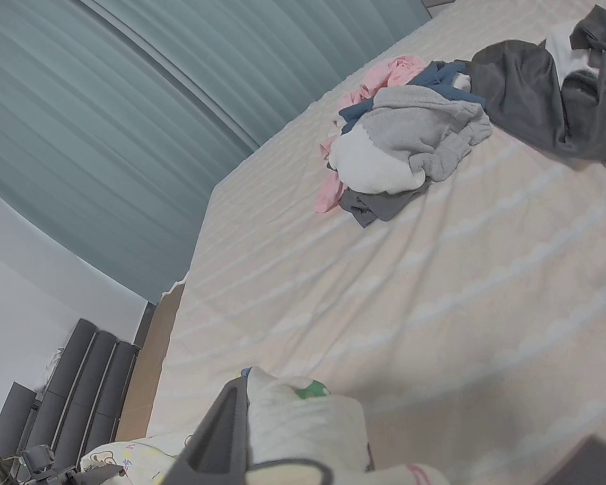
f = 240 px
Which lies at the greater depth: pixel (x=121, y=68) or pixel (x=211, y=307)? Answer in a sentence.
The more distant is pixel (x=121, y=68).
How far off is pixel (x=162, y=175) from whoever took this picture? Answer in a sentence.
I'd say 132.6 centimeters.
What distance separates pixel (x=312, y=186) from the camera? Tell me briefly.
Somewhere near 57.4 centimeters.
